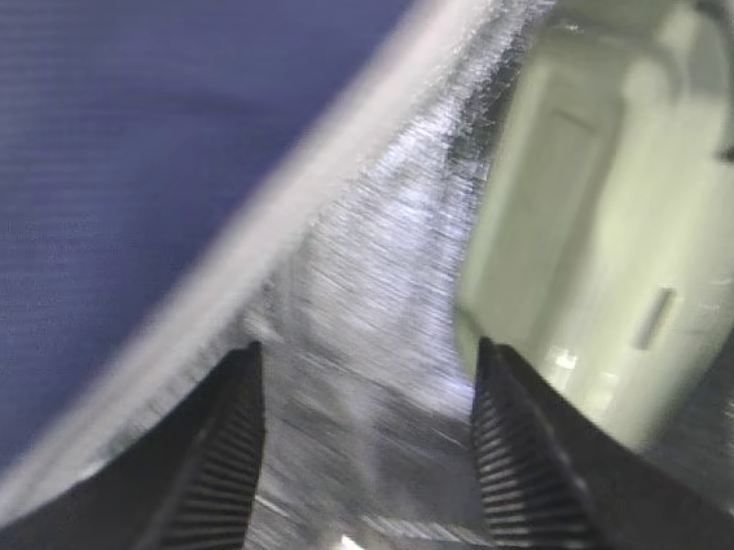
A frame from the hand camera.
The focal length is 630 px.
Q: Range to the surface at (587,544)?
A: 71 mm.
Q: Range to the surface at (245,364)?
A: 111 mm.
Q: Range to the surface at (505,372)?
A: 104 mm.
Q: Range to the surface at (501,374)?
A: 105 mm.
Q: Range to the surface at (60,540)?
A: 63 mm.
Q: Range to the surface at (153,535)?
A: 69 mm.
